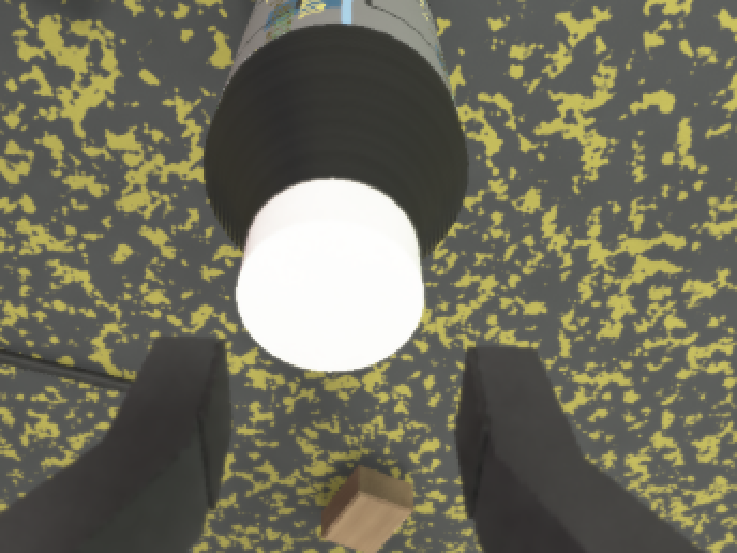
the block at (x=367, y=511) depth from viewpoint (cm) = 33.6
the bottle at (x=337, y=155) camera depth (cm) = 12.9
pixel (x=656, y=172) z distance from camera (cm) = 26.3
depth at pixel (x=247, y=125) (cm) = 13.9
